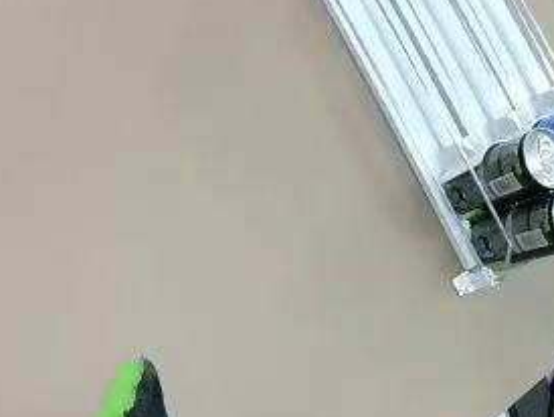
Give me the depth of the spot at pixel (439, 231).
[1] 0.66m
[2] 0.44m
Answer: 1
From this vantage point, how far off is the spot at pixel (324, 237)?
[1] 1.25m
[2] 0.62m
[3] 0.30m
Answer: 2
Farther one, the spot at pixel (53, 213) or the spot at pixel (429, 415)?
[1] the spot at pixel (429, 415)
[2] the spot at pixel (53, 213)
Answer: 1
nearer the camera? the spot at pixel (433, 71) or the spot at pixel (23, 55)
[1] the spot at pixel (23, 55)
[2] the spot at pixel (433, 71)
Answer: 1
